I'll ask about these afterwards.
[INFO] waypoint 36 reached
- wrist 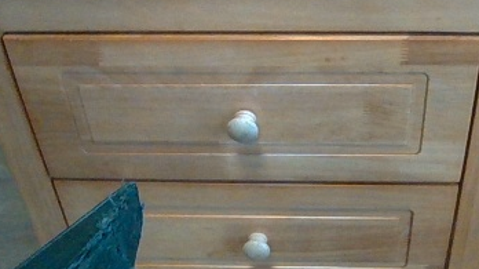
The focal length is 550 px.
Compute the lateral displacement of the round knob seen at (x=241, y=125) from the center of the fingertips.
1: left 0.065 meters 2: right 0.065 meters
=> 1
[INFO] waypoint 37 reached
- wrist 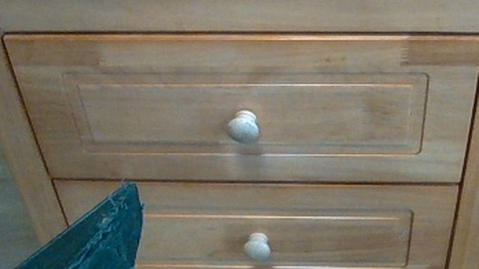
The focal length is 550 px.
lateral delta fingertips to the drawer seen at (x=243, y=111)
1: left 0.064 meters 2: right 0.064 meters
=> 1
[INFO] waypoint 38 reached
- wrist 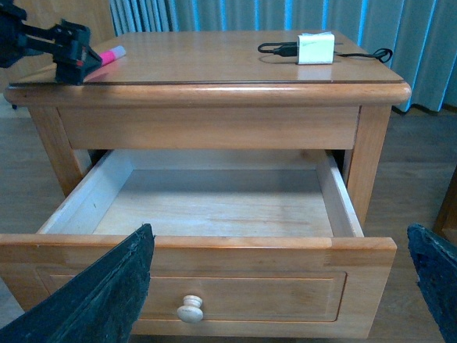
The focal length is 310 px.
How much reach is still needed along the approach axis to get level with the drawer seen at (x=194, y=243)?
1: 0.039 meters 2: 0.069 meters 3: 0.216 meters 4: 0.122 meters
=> 4
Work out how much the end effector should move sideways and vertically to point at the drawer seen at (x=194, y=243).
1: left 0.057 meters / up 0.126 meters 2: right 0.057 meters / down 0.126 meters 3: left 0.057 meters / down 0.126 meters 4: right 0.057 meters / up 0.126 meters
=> 3
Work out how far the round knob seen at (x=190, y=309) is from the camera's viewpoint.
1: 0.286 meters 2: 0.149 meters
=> 1
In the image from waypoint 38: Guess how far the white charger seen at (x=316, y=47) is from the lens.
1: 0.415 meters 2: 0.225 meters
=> 1
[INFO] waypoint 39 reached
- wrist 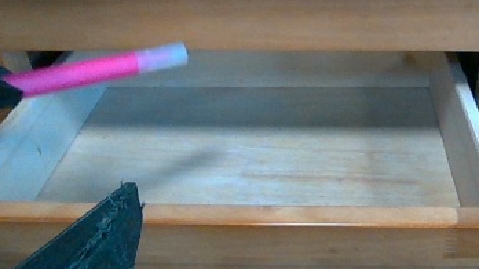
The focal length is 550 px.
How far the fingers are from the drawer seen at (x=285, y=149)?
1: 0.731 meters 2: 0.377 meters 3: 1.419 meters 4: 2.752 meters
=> 2
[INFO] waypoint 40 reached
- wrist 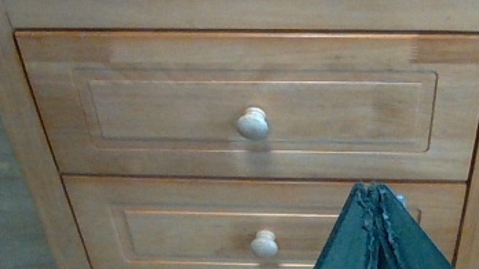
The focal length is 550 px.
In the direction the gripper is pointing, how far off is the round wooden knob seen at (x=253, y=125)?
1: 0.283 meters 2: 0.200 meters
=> 1
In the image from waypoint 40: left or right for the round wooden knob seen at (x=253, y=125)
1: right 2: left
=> 2
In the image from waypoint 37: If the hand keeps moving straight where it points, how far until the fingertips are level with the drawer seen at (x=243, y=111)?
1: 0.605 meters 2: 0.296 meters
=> 2
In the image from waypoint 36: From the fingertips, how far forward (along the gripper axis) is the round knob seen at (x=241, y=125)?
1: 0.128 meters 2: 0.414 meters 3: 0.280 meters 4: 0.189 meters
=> 3
